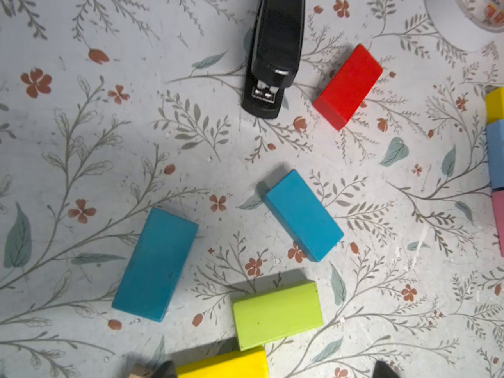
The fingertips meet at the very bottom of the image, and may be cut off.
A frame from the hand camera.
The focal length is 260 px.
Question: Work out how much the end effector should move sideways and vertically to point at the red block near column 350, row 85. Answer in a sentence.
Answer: For the TCP to aim directly at the red block near column 350, row 85, the required in-plane correction is 61 mm right and 87 mm up.

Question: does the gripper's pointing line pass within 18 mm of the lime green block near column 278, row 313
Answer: no

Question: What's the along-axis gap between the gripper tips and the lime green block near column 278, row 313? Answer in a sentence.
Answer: The approach-axis offset between the TCP and the lime green block near column 278, row 313 is 71 mm.

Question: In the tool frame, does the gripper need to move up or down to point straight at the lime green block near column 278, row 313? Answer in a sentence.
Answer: For pointing at the lime green block near column 278, row 313, the required vertical shift in the gripper's own frame is down.

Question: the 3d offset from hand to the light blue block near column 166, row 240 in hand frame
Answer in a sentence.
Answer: Measured from the fingertips in the gripper frame, the light blue block near column 166, row 240 lies 66 mm left, 8 mm up and 78 mm forward.

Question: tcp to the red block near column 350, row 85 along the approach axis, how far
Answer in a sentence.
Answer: Only counting the approach direction, the red block near column 350, row 85 is forward of the fingertip plane by 168 mm.

